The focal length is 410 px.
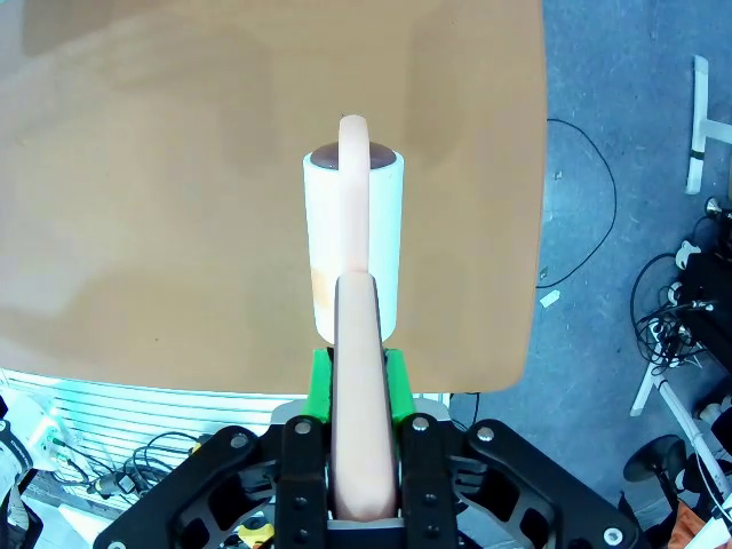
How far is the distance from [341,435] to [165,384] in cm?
50.8

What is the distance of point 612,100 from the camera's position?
106.3cm

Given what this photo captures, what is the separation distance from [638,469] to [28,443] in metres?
2.57

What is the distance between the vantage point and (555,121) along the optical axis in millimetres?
1116

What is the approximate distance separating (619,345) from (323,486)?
5.569 feet

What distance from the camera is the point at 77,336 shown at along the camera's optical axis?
508 millimetres

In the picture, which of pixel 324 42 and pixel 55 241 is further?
pixel 55 241

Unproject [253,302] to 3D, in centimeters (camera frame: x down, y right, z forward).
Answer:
(2.3, -13.0, 46.3)

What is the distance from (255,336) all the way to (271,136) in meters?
0.23

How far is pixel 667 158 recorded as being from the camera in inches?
43.92

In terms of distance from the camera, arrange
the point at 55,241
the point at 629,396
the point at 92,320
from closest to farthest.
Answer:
the point at 55,241 < the point at 92,320 < the point at 629,396

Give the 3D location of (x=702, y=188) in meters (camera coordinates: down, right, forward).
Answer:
(-0.347, 1.242, 1.137)

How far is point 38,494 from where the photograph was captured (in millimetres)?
900

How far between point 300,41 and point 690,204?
1.50 m

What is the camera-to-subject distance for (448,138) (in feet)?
1.24

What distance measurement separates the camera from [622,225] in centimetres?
123.5

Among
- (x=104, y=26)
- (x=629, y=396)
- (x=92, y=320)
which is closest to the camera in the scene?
(x=104, y=26)

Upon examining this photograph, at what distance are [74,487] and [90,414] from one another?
1.273 ft

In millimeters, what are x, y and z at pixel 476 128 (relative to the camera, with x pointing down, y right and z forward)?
(-148, 106, 372)

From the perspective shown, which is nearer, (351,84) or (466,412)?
(351,84)

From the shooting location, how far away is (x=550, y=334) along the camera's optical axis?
1.43 meters

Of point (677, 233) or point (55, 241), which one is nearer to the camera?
point (55, 241)

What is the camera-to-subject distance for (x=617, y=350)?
144.4 centimetres
